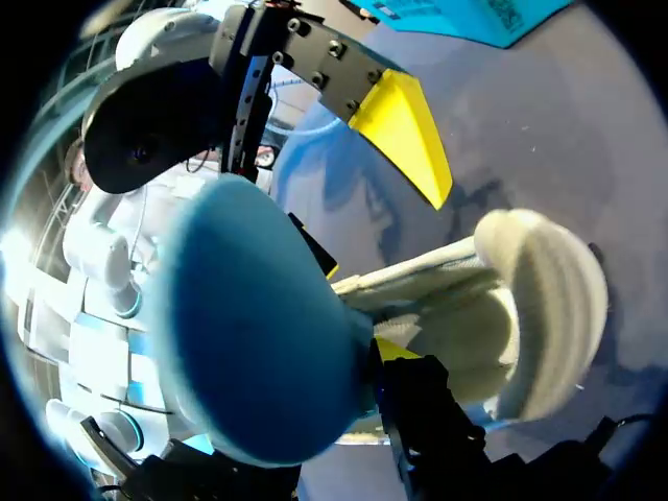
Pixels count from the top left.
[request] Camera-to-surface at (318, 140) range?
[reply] The surface at (318, 140) has a depth from the camera of 0.451 m.
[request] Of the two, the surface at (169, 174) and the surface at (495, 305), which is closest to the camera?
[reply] Of the surface at (169, 174) and the surface at (495, 305), the one in front from the camera's view is the surface at (495, 305).
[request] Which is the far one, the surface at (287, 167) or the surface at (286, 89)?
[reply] Of the pair the surface at (287, 167) and the surface at (286, 89), the one farther out is the surface at (286, 89).
